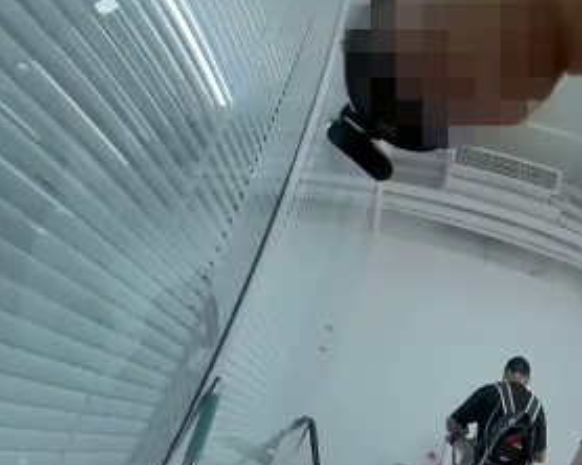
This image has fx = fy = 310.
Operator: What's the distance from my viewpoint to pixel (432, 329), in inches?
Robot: Approximately 100.4 inches.
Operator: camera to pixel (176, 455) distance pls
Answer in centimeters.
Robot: Pixel (176, 455) sits about 32.8 centimeters away.
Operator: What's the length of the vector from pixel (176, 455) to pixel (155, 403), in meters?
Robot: It comes to 0.111 meters.
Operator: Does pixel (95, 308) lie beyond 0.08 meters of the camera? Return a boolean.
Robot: True
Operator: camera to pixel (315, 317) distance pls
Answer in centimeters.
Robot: Roughly 106.9 centimeters from the viewpoint.
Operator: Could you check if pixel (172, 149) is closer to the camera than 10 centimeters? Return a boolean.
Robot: False
